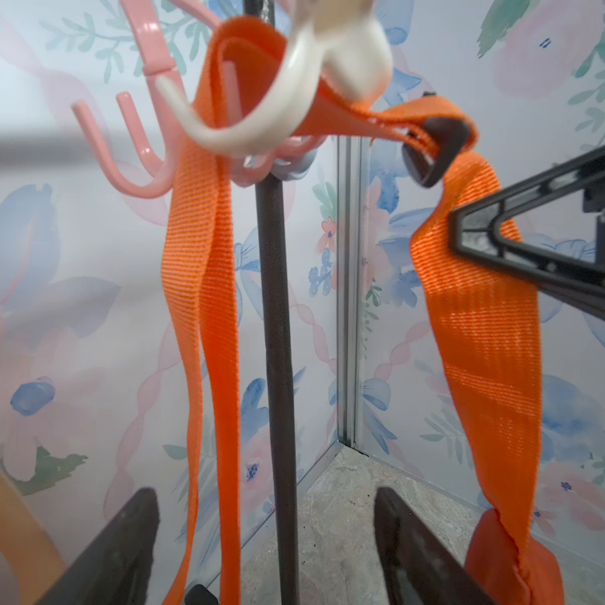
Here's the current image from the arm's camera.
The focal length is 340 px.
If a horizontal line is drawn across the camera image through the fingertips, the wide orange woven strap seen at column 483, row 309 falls above it.
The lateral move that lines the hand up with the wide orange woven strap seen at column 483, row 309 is 8.4 cm right.
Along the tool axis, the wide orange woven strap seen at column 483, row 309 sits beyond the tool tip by 5.5 cm.
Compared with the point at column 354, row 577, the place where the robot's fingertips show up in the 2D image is higher.
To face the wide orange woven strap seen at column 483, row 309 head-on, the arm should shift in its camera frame up.
